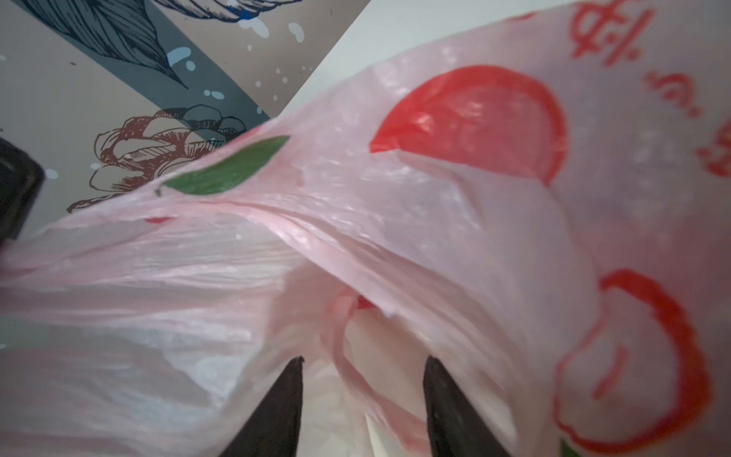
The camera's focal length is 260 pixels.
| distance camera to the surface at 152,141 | 13 inches |
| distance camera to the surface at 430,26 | 11 inches |
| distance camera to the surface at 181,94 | 13 inches |
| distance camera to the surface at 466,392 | 4 inches |
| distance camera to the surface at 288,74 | 16 inches |
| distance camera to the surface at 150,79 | 12 inches |
